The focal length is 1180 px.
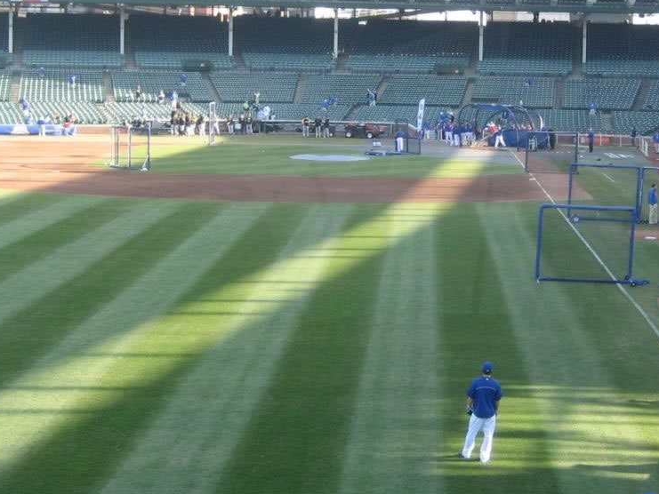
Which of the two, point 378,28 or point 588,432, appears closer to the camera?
point 588,432

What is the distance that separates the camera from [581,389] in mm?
17187

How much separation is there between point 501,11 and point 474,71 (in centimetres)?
632

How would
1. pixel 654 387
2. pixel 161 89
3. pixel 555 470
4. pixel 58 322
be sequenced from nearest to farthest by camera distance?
pixel 555 470, pixel 654 387, pixel 58 322, pixel 161 89

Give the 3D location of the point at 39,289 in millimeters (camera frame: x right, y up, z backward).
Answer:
(-5466, -775, -23149)

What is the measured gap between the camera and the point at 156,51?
243 ft

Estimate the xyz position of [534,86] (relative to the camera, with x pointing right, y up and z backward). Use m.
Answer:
(12.17, 9.51, -68.85)

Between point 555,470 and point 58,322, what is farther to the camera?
point 58,322

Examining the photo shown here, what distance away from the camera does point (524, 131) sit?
56.7 meters

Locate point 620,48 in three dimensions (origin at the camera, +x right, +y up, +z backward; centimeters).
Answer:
(1834, 1253, -7264)

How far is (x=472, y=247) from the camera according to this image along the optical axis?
28.5 metres

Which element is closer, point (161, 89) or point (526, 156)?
point (526, 156)

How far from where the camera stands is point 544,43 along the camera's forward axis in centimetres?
7375

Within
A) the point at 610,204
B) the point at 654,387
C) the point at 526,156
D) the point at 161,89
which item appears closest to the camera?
the point at 654,387

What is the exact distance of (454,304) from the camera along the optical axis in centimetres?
2233

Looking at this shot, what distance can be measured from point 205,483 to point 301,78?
59.2 meters

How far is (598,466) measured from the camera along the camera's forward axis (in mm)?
14175

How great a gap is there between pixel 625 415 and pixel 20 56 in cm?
6225

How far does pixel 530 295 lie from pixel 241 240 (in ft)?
27.9

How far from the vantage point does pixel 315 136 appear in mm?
62298

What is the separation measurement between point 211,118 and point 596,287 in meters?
40.8

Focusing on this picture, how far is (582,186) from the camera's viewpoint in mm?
41153

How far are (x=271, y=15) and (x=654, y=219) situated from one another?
4866cm
